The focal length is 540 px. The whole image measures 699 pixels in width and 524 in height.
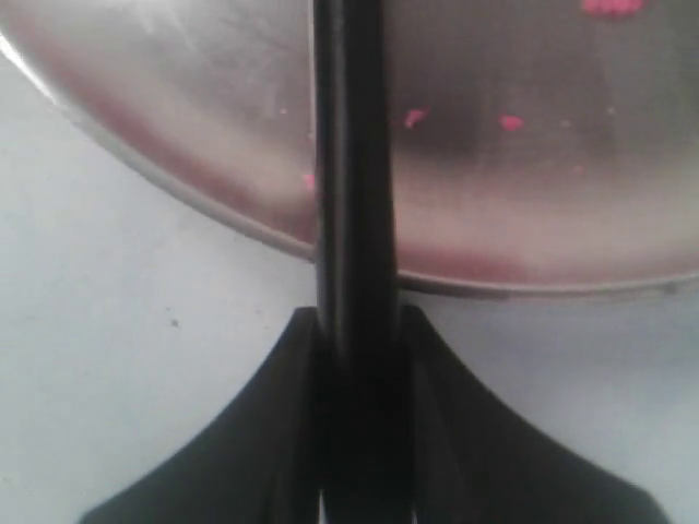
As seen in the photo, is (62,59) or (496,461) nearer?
(496,461)

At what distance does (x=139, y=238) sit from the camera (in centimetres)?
12.4

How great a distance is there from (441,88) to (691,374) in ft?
0.27

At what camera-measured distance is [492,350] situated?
121 millimetres

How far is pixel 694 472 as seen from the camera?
0.387ft

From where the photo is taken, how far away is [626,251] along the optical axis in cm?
11.0

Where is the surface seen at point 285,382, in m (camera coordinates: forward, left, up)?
(0.089, 0.010, -0.024)

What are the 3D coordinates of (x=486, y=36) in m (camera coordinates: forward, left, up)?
(0.112, -0.029, 0.041)

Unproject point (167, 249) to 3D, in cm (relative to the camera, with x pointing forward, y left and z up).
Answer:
(12.4, 4.1, -0.3)

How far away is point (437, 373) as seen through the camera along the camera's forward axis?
3.55 inches

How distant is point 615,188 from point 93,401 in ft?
0.43

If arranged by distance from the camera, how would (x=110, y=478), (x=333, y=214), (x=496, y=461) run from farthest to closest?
(x=110, y=478), (x=333, y=214), (x=496, y=461)

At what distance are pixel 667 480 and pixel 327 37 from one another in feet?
0.39

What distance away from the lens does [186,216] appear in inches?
4.82

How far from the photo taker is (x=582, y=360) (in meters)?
0.12

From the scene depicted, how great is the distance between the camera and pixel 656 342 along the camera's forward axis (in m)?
0.12

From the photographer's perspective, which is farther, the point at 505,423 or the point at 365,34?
the point at 365,34

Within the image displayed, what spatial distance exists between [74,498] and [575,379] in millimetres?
127

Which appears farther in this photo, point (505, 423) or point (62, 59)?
point (62, 59)

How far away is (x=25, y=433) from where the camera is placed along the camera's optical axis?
0.14 meters

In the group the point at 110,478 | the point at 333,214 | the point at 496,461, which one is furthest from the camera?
the point at 110,478

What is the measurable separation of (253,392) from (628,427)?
3.34 inches
